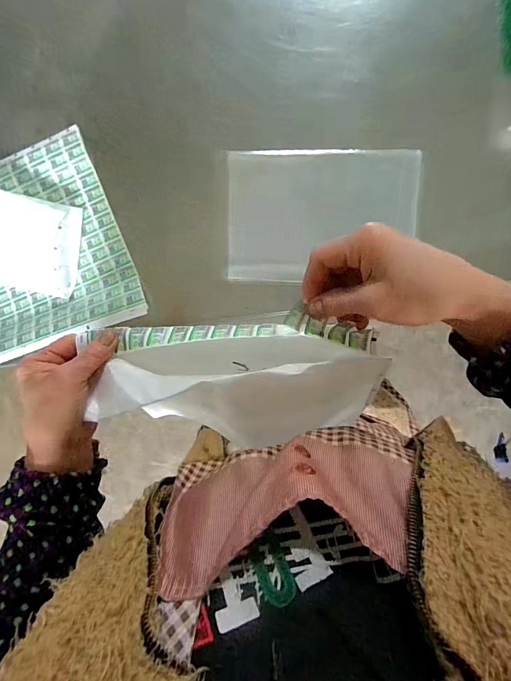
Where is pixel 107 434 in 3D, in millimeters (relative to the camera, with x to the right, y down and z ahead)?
(-546, 347, 1301)

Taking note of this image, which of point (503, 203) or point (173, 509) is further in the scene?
point (503, 203)

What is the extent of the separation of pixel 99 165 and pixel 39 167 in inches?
3.42

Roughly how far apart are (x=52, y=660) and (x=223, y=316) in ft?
1.68

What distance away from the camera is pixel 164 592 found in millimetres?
222

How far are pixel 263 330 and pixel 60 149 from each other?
424 millimetres

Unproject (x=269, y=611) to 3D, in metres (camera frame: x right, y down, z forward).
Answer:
(0.008, 0.165, 0.214)

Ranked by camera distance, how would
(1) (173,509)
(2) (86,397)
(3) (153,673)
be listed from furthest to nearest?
(2) (86,397), (1) (173,509), (3) (153,673)

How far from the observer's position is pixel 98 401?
0.32 meters

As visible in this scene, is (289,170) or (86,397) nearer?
(86,397)

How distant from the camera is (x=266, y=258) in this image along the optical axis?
0.51 meters

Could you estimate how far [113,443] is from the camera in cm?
131.0

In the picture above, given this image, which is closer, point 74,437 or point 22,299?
point 74,437

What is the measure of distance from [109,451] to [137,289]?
1.01 m

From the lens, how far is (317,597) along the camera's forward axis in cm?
21.7

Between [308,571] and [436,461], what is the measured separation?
0.386ft

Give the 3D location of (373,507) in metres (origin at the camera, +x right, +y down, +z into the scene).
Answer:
(0.078, 0.111, 0.233)

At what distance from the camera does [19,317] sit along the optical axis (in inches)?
20.55

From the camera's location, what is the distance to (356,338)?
12.19 inches

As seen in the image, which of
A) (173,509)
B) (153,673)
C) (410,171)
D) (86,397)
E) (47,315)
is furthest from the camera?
(47,315)

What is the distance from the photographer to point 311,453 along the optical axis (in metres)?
0.28

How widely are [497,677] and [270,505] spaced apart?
125 mm

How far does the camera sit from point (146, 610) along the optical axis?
0.613 feet
